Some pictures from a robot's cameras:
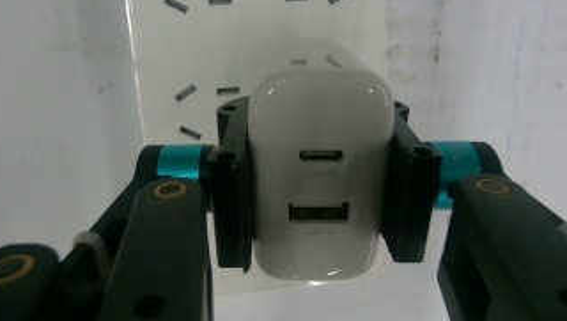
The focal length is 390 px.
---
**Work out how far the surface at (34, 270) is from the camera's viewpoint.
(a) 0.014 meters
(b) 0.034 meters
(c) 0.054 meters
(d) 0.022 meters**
c

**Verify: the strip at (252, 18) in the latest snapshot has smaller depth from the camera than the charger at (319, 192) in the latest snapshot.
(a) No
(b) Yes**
a

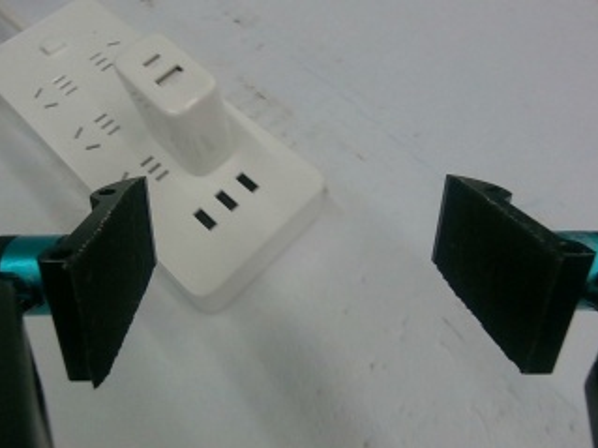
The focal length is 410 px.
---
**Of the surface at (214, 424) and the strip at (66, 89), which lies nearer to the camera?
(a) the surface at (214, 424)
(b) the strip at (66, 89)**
a

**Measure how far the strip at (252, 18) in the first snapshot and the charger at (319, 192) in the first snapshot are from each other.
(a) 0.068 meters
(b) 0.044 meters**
a

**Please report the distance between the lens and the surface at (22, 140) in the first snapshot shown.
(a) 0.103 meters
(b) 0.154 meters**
b

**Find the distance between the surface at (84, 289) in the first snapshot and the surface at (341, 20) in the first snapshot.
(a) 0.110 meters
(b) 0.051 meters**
a

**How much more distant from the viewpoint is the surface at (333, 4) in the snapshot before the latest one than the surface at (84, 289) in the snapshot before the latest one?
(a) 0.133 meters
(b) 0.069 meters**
b

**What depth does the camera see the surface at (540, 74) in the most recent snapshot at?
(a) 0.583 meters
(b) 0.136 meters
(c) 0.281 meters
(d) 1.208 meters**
c

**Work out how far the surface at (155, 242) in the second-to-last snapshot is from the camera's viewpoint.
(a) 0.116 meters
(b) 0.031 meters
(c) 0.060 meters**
c

